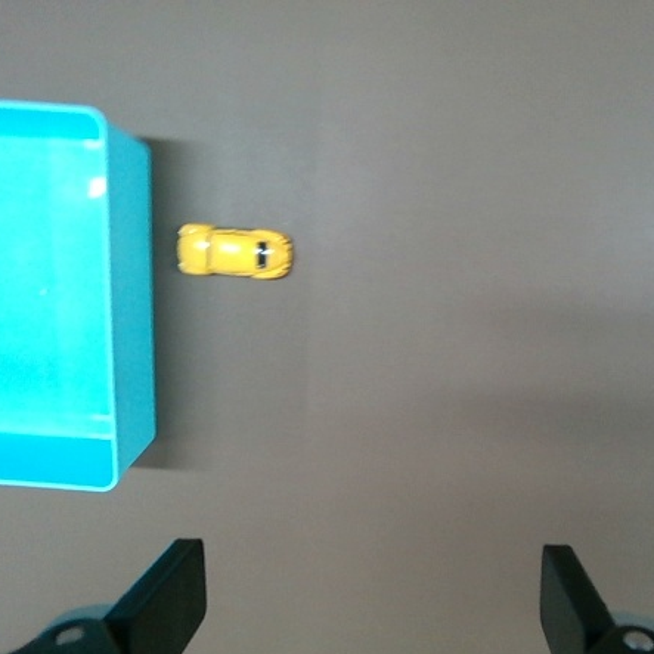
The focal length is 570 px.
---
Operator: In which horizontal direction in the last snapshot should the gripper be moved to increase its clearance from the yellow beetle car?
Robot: Right
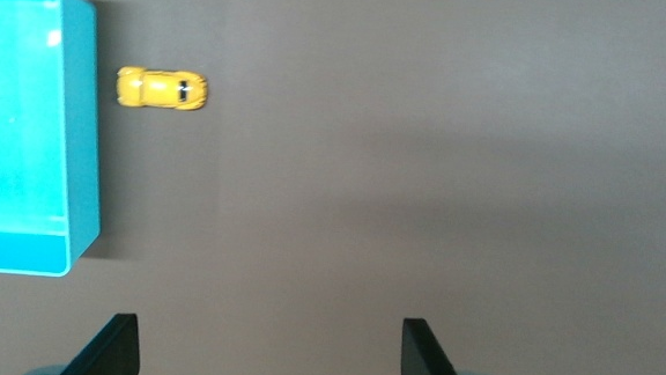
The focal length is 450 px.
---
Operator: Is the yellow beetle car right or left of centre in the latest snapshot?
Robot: Left
